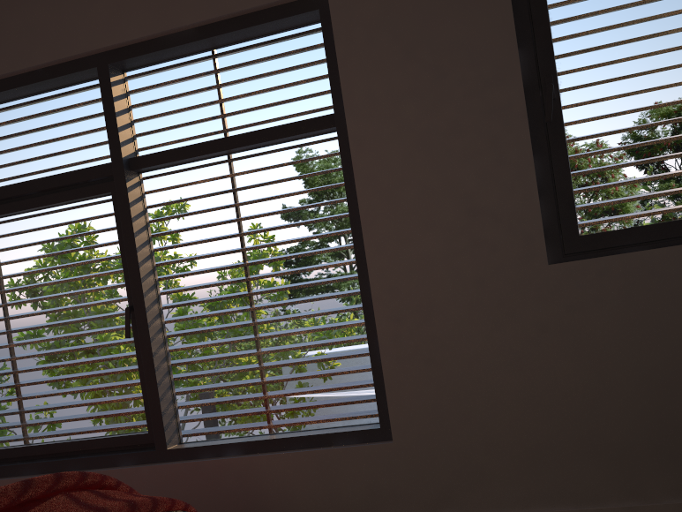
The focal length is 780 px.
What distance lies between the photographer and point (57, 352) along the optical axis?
155 inches

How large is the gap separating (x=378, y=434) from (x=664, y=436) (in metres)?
1.15

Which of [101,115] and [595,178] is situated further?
[101,115]

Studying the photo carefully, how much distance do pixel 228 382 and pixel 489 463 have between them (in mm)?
1280

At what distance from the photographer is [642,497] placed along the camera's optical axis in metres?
2.99

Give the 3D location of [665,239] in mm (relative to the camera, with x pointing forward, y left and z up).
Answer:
(3086, -1277, 63)

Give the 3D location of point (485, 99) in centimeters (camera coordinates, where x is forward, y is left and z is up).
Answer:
(320, -58, 62)

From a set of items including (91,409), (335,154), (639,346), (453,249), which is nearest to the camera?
(639,346)

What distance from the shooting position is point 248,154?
12.0ft

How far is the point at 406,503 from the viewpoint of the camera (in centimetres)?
325

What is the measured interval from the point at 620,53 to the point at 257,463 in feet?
7.48

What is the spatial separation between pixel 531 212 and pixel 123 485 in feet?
6.15

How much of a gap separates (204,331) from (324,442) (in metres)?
0.80

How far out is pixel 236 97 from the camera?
3688 millimetres

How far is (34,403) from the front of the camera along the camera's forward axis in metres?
3.97

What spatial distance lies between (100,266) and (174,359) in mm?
602

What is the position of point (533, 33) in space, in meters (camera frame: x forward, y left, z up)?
(3.21, -0.77, 0.88)

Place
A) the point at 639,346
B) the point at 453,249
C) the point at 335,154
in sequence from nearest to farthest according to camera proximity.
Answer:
the point at 639,346 → the point at 453,249 → the point at 335,154

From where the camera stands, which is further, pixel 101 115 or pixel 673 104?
pixel 101 115

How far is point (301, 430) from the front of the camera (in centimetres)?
357

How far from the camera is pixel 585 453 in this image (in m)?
3.06

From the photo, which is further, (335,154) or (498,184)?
(335,154)

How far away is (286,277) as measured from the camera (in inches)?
142
